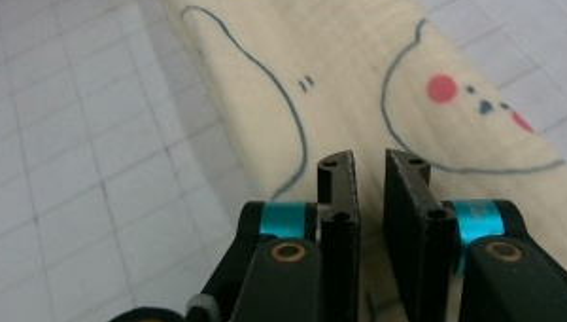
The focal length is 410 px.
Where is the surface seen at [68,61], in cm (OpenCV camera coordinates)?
(-8.5, -3.9, 17.4)

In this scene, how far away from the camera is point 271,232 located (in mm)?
80

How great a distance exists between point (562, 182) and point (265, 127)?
80mm

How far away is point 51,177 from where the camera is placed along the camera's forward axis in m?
0.149

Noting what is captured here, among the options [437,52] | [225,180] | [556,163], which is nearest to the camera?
[556,163]

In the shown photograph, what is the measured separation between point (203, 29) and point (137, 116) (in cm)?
3.9

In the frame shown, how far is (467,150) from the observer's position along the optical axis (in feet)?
0.308

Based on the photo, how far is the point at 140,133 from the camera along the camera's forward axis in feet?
0.486

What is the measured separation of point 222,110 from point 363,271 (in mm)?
74

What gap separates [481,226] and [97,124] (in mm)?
134

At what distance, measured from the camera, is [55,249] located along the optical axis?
0.135m

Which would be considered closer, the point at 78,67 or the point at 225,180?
the point at 225,180

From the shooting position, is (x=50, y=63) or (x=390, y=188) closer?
(x=390, y=188)

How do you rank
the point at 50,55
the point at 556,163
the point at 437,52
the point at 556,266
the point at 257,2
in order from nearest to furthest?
the point at 556,266
the point at 556,163
the point at 437,52
the point at 257,2
the point at 50,55

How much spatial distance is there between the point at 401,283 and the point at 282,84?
0.071 metres

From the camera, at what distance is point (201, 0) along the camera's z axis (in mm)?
160

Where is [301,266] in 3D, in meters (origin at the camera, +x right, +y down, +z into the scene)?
(0.003, 0.016, 0.064)

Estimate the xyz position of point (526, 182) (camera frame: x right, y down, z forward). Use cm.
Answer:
(5.5, 0.5, 8.7)

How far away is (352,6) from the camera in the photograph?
13.8 centimetres

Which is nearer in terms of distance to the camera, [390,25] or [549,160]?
[549,160]

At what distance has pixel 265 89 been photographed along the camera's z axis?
129 mm

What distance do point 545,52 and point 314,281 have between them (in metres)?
0.115

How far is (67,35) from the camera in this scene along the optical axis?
0.181 meters
